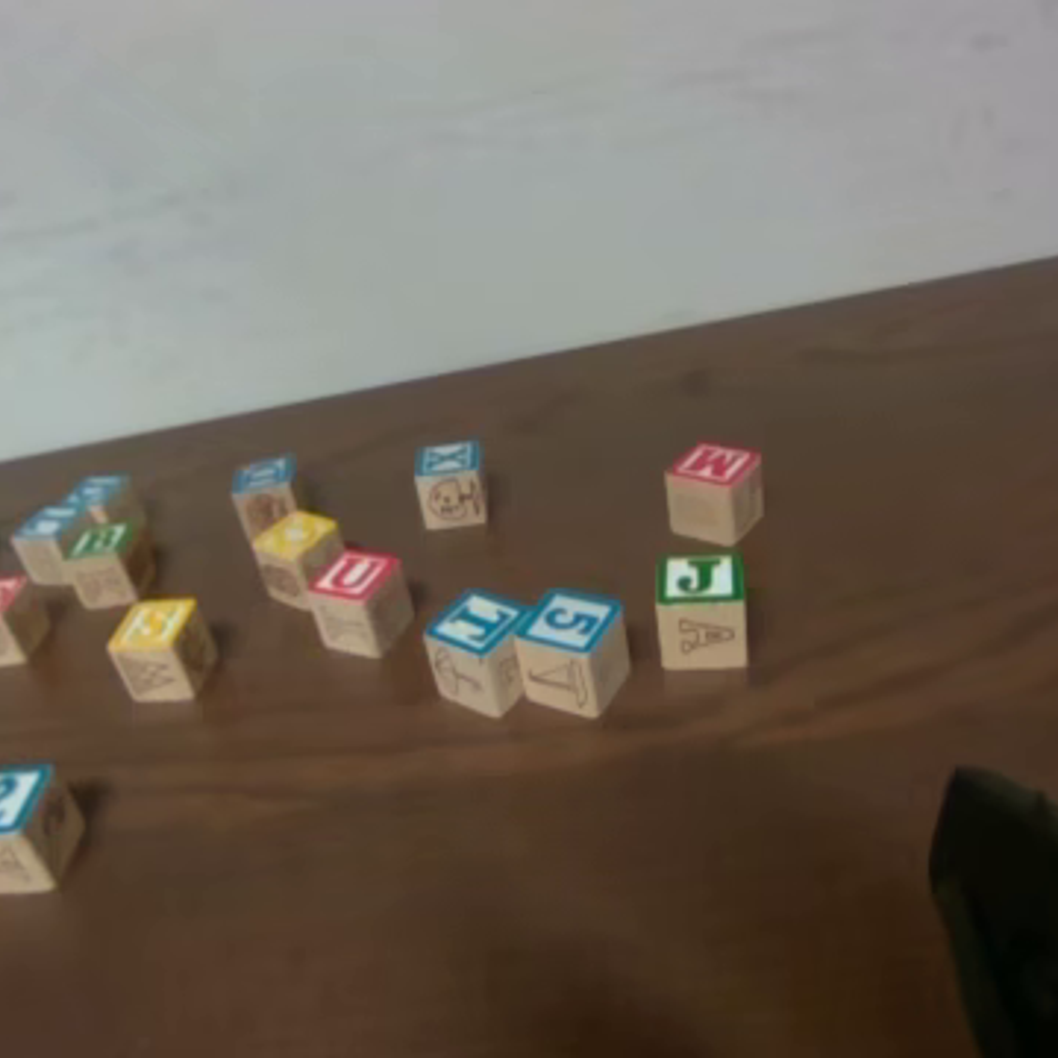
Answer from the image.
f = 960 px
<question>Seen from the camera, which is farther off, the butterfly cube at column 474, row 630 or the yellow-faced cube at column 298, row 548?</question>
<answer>yellow-faced cube</answer>
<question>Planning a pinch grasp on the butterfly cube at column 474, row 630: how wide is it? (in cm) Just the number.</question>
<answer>3.3</answer>
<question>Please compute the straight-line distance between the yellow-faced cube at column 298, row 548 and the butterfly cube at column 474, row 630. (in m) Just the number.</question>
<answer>0.108</answer>
